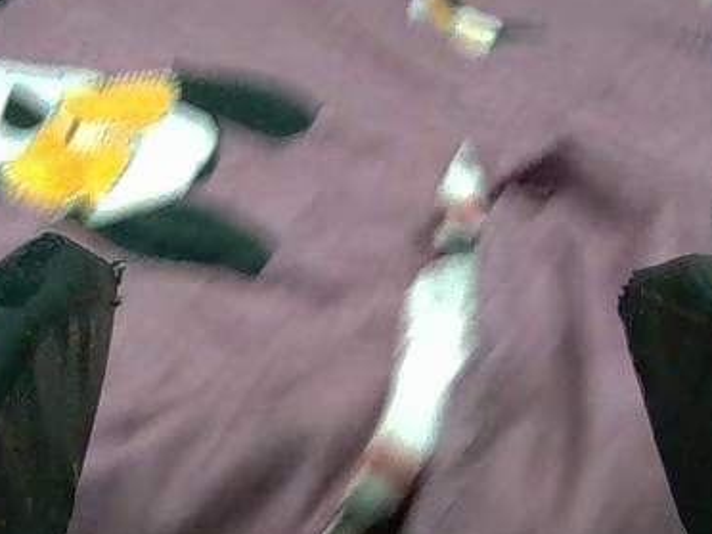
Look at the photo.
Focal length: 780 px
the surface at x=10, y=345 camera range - 68 millimetres
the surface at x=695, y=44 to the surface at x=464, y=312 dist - 598 millimetres
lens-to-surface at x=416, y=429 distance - 231 millimetres
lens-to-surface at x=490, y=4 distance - 761 millimetres
